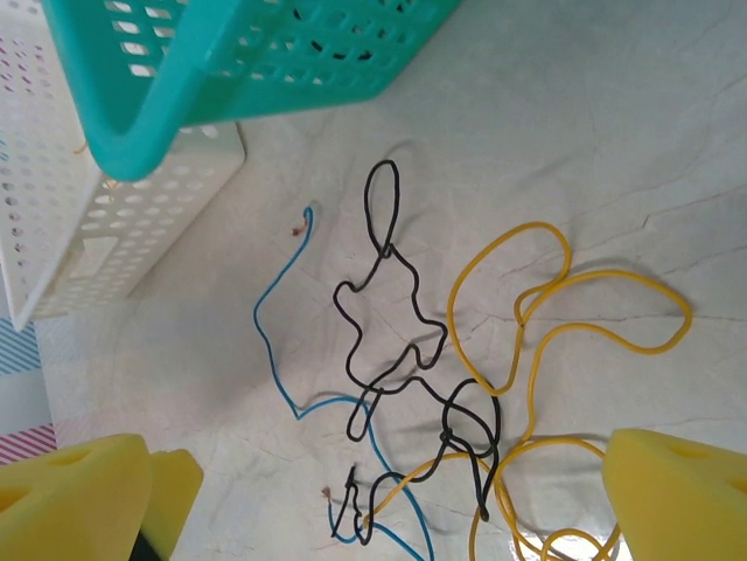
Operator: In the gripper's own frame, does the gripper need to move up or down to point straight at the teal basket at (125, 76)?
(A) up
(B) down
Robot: (A)
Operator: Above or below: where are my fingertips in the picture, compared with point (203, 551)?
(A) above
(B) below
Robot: (A)
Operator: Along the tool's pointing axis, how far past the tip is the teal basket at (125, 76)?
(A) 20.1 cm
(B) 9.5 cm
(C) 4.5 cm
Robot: (B)
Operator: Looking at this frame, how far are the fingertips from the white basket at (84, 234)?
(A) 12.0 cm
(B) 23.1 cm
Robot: (B)
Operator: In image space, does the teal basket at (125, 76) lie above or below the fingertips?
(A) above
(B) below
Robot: (A)
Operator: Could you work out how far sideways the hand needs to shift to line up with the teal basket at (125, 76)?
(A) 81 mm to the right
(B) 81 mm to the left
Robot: (B)
